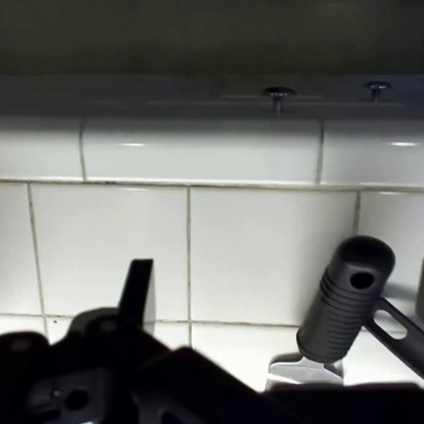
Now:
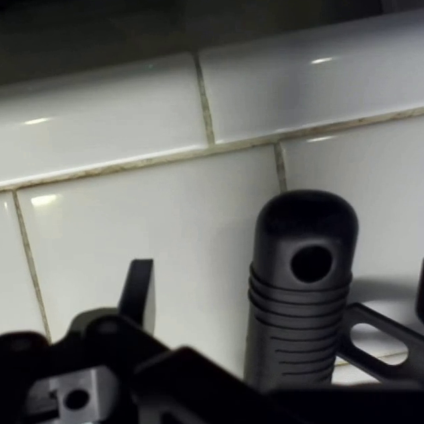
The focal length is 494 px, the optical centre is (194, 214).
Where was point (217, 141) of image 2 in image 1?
[321, 182]
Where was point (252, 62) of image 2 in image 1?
[357, 138]
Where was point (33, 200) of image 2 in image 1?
[199, 194]
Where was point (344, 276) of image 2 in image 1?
[378, 290]
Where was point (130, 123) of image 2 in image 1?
[270, 161]
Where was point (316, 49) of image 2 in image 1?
[402, 137]
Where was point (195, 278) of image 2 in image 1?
[286, 260]
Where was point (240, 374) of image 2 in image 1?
[299, 321]
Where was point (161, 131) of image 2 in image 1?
[288, 169]
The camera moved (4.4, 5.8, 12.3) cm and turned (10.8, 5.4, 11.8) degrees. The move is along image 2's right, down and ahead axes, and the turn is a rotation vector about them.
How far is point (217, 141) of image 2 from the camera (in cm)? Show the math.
Match in image 1: (321, 182)
Lens distortion: small
Without the rotation = (321, 182) rotated by (-10.8, -5.4, -11.8) degrees = (273, 254)
Shift in y = 254 - 141 = 113 px
Pixels from centre = 254 - 214 = 40 px
Depth = (focal length * move down - pixels from centre * move ahead) / shift = (494 * 5.8 - 40 * 12.3) / 113 = (2865.2 - 492) / 113 = 2373.2 / 113 = 21.0 cm
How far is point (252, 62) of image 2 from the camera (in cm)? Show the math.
Match in image 1: (357, 138)
Lens distortion: small
Without the rotation = (357, 138) rotated by (-10.8, -5.4, -11.8) degrees = (296, 206)
Shift in y = 206 - 62 = 144 px
Pixels from centre = 206 - 214 = -8 px
Depth = (focal length * move down - pixels from centre * move ahead) / shift = (494 * 5.8 - (-8) * 12.3) / 144 = (2865.2 - (-98.4)) / 144 = 2963.6 / 144 = 20.6 cm
